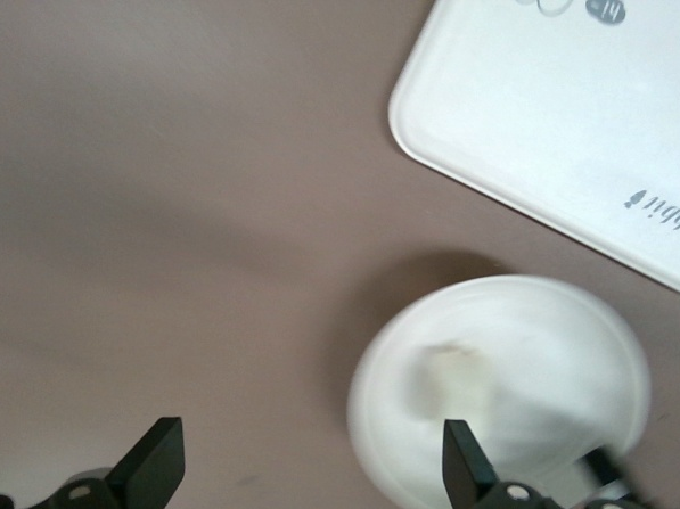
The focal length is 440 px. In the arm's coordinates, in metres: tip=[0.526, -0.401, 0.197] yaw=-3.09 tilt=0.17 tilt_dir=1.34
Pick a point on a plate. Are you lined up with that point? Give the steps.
Plate: at (554, 353)
Where the gripper would land: (339, 294)
Error right in the image ~ 0.176 m
Error up in the image ~ -0.051 m
Image right, in the arm's axes = (cos(yaw), sin(yaw)) = (cos(-3.09), sin(-3.09)) = (-0.999, -0.052)
Image up, in the arm's axes = (-sin(yaw), cos(yaw)) = (0.052, -0.999)
Move = error right * image right + error up * image up = 0.176 * (-0.999, -0.052) + (-0.051) * (0.052, -0.999) = (-0.178, 0.042) m
New position = tip + move = (0.526, -0.401) + (-0.178, 0.042) = (0.348, -0.359) m
Length of the move = sqrt((-0.178)**2 + 0.042**2) = 0.183 m
Lined up (within 0.02 m)? 0.183 >= 0.02, so no
